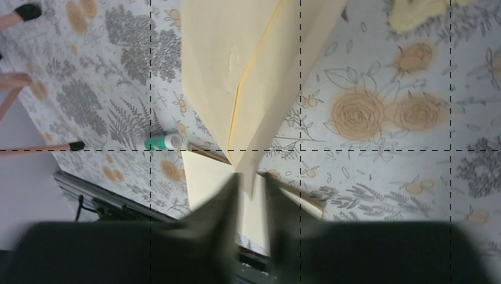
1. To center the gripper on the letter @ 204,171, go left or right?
left
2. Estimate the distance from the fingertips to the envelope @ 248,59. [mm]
117 millimetres
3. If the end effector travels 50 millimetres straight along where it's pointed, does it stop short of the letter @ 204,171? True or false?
true
